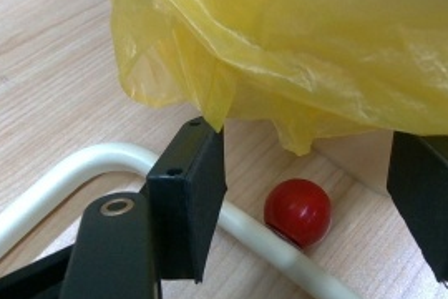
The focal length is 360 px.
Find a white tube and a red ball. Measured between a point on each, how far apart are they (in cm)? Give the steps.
White tube: pixel (105, 158), depth ≈ 13.7 cm
Red ball: pixel (297, 206), depth ≈ 12.8 cm
Gap in the image plane ≈ 7.5 cm
Depth gap = 13.7 − 12.8 = 0.9 cm
Straight-line distance = √(gap in the image plane² + depth gap²) = √(7.5² + 0.9²) = 7.6 cm
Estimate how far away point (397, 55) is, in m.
0.068
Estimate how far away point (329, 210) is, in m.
0.130
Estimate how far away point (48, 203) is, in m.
0.133
